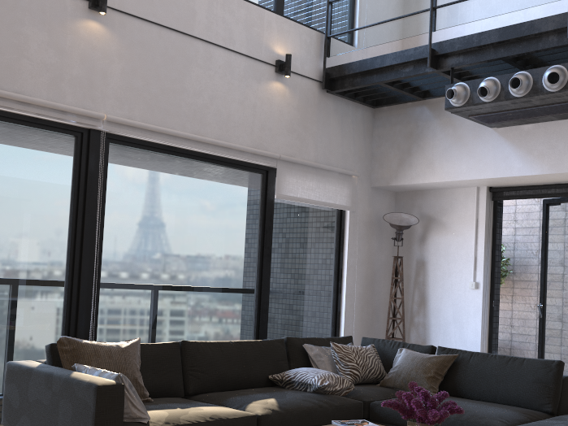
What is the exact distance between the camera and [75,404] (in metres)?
3.46

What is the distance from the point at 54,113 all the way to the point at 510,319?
6941 mm

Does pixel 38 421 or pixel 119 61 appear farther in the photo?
pixel 119 61

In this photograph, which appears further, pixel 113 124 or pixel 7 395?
pixel 113 124

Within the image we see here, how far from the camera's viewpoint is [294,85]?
6126 millimetres

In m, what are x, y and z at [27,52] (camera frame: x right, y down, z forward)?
(-1.57, -0.98, 4.47)

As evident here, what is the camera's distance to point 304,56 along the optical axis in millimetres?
6219

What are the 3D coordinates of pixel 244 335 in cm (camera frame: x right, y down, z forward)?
(-31, 98, 575)

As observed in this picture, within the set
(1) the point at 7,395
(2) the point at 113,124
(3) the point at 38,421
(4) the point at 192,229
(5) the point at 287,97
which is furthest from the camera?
(5) the point at 287,97

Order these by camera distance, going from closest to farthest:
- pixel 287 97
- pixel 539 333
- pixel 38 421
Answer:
pixel 38 421, pixel 287 97, pixel 539 333

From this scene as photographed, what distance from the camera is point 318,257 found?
640 cm

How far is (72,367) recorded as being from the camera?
383cm

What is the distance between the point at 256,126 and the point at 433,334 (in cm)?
255

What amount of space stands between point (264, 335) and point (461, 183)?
2169mm

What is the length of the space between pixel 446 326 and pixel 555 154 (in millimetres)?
1871

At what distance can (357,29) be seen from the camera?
6117 millimetres

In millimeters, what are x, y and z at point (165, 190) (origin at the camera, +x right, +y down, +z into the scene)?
(-862, -161, 5255)

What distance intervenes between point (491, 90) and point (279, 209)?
1.96m

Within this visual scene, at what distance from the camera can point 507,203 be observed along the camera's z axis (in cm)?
971

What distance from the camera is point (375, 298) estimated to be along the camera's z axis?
6.81 meters

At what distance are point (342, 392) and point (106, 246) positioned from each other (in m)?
1.89

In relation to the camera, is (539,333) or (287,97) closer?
(287,97)

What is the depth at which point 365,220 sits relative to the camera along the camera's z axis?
22.1 feet
